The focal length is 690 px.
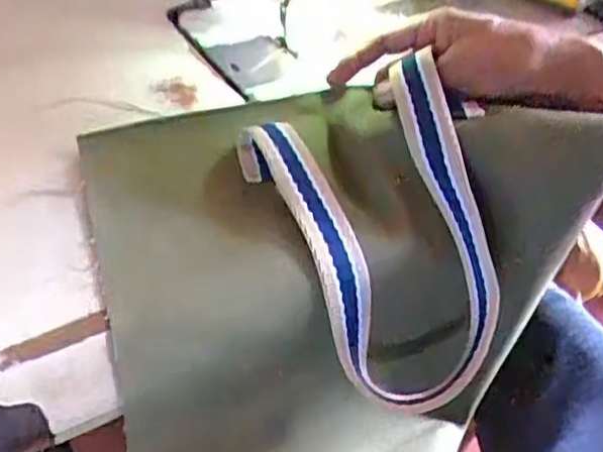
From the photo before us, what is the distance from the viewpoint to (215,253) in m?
0.371

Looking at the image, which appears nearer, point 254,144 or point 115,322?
point 115,322

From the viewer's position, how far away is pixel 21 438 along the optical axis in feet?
1.050

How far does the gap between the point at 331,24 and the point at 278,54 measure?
0.177 ft

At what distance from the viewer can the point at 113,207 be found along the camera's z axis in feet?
1.335

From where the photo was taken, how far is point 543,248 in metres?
0.448

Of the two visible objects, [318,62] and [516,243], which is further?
[318,62]

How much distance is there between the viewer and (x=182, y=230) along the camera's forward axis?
38.1cm

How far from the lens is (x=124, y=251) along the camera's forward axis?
1.237 ft

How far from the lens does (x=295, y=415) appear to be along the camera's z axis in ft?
1.358

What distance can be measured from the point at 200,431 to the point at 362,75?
0.847 ft

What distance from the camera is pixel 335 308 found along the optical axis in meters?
0.386

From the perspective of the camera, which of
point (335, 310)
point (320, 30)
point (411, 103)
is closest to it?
point (335, 310)

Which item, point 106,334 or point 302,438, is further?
point 302,438

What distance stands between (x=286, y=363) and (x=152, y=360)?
8.3 centimetres

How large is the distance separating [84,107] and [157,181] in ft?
0.289

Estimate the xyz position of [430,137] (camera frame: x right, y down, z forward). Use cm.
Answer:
(7.9, -5.4, 42.0)

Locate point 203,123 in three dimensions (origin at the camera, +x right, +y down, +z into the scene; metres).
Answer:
(-0.064, -0.067, 0.446)

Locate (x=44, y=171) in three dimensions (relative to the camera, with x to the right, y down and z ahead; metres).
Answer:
(-0.164, -0.035, 0.437)

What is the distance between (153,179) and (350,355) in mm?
163

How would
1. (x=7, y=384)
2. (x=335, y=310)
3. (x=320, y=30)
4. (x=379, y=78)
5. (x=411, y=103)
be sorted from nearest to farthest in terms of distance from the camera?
(x=7, y=384) → (x=335, y=310) → (x=411, y=103) → (x=379, y=78) → (x=320, y=30)

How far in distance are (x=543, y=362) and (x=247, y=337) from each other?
0.966 ft

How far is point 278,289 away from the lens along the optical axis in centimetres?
37.0
